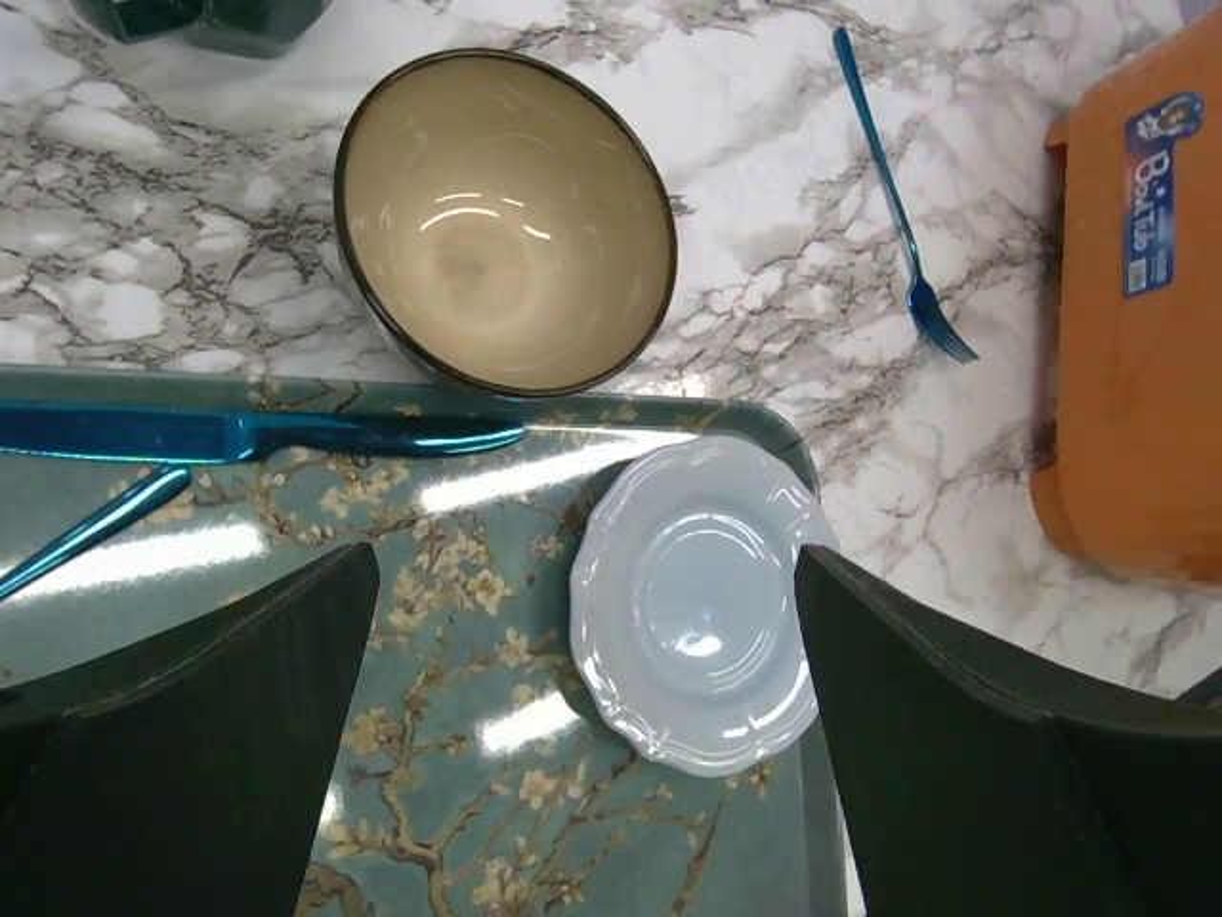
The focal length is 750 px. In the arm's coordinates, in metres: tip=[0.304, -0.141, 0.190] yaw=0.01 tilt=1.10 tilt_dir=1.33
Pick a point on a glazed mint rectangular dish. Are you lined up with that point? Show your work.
Glazed mint rectangular dish: pixel (485, 793)
Where the gripper would land if lowered straight down: (412, 577)
Offset right in the image ≈ 0.034 m
Offset up in the image ≈ -0.086 m
Image right, in the arm's axes = (cos(yaw), sin(yaw)) = (cos(0.01), sin(0.01)) = (1.000, 0.010)
Image up, in the arm's axes = (-sin(yaw), cos(yaw)) = (-0.010, 1.000)
Move = offset right × image right + offset up × image up = 0.034 × (1.000, 0.010) + (-0.086) × (-0.010, 1.000) = (0.035, -0.086) m
New position = tip + move = (0.304, -0.141) + (0.035, -0.086) = (0.339, -0.227) m
Length of the move = √(0.035² + (-0.086)²) = 0.093 m
Lined up (within 0.02 m)? 0.093 ≥ 0.02, so no
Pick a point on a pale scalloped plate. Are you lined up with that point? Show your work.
Pale scalloped plate: pixel (684, 639)
Where the gripper would land if lowered straight down: (412, 577)
Offset right in the image ≈ 0.121 m
Offset up in the image ≈ -0.026 m
Image right, in the arm's axes = (cos(yaw), sin(yaw)) = (cos(0.01), sin(0.01)) = (1.000, 0.010)
Image up, in the arm's axes = (-sin(yaw), cos(yaw)) = (-0.010, 1.000)
Move = offset right × image right + offset up × image up = 0.121 × (1.000, 0.010) + (-0.026) × (-0.010, 1.000) = (0.121, -0.025) m
New position = tip + move = (0.304, -0.141) + (0.121, -0.025) = (0.425, -0.166) m
Length of the move = √(0.121² + (-0.025)²) = 0.124 m
Lined up (within 0.02 m)? 0.124 ≥ 0.02, so no
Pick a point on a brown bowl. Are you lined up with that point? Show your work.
Brown bowl: pixel (506, 224)
Where the gripper would land if lowered straight down: (412, 577)
Offset right in the image ≈ 0.030 m
Offset up in the image ≈ 0.150 m
Image right, in the arm's axes = (cos(yaw), sin(yaw)) = (cos(0.01), sin(0.01)) = (1.000, 0.010)
Image up, in the arm's axes = (-sin(yaw), cos(yaw)) = (-0.010, 1.000)
Move = offset right × image right + offset up × image up = 0.030 × (1.000, 0.010) + 0.150 × (-0.010, 1.000) = (0.028, 0.150) m
New position = tip + move = (0.304, -0.141) + (0.028, 0.150) = (0.332, 0.009) m
Length of the move = √(0.028² + 0.150²) = 0.153 m
Lined up (within 0.02 m)? 0.153 ≥ 0.02, so no
